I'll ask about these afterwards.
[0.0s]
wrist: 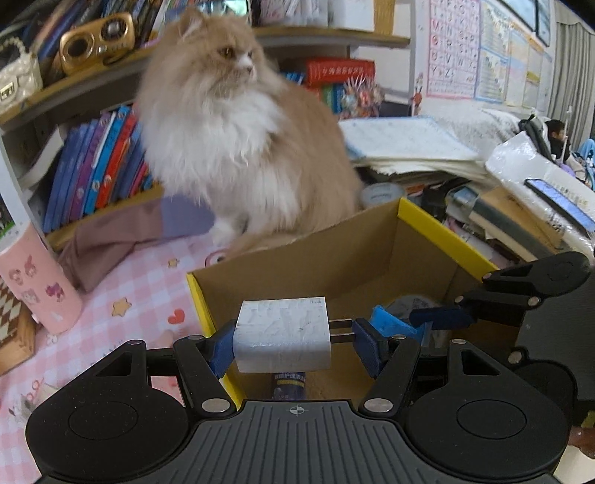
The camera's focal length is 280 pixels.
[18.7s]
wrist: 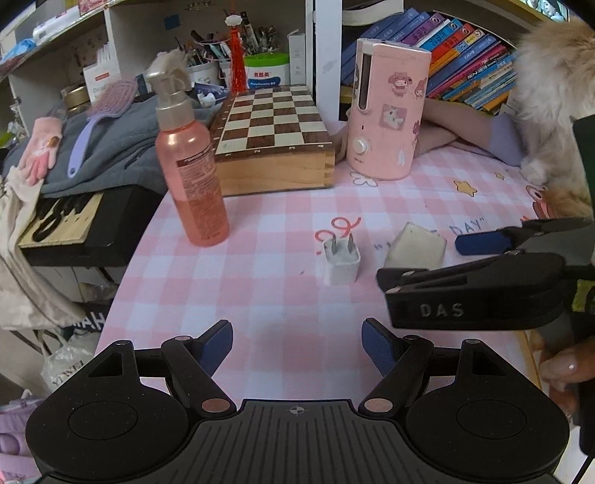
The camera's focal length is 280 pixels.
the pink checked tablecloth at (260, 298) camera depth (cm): 21
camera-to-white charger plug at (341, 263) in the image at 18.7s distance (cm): 20
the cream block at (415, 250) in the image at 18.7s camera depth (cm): 20
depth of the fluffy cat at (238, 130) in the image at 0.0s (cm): 29
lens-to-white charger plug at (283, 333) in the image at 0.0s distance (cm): 13
